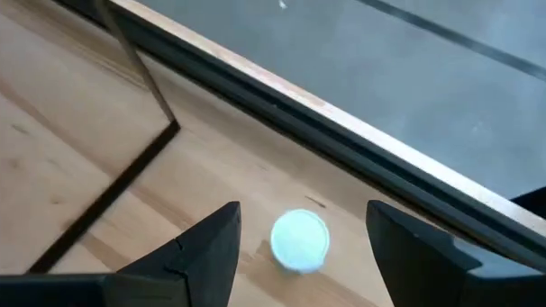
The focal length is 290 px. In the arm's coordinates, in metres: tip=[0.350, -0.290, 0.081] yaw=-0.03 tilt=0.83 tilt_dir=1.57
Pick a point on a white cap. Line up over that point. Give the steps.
White cap: pixel (299, 232)
Going straight down, the gripper lands at: (305, 226)
Error right in the image: about -0.003 m
Error up in the image: about -0.002 m
Image right, in the arm's axes = (cos(yaw), sin(yaw)) = (cos(-0.03), sin(-0.03)) = (1.000, -0.030)
Image up, in the arm's axes = (-sin(yaw), cos(yaw)) = (0.030, 1.000)
Move = error right * image right + error up * image up = -0.003 * (1.000, -0.030) + (-0.002) * (0.030, 1.000) = (-0.003, -0.002) m
New position = tip + move = (0.350, -0.290) + (-0.003, -0.002) = (0.347, -0.292) m
Distance to move = sqrt((-0.003)^2 + (-0.002)^2) = 0.004 m
Lined up before moving (within 0.02 m)? 0.004 < 0.02, so yes
